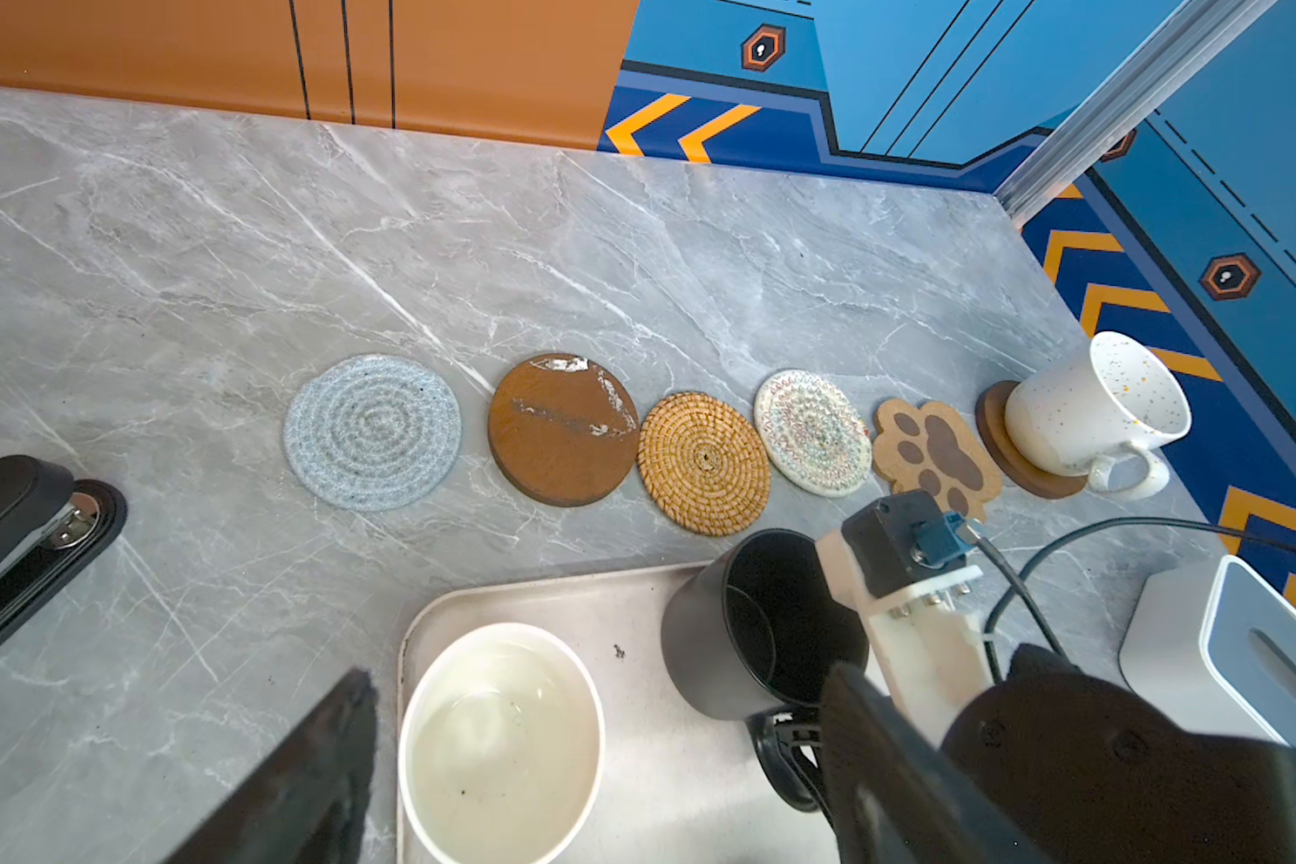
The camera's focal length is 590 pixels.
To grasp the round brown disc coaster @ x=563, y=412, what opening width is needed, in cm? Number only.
10.7
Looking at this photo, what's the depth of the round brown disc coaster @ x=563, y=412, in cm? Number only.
42.1
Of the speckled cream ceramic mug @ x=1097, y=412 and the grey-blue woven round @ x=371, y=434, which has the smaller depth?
grey-blue woven round
